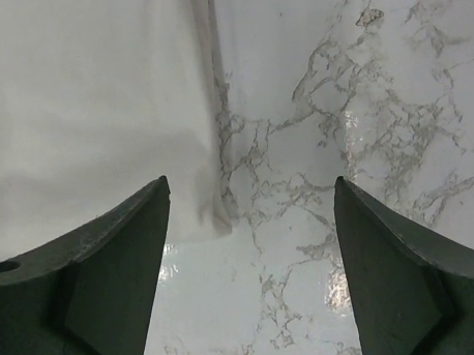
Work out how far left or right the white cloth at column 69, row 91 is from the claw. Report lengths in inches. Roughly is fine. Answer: 4 inches to the left.
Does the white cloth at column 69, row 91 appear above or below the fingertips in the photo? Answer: The white cloth at column 69, row 91 appears above the fingertips in the photo.
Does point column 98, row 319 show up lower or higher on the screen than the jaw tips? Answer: In the photo, point column 98, row 319 appears lower than the jaw tips.
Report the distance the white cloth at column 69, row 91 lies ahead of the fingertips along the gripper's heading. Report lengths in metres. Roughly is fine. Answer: About 0.07 metres along the axis.
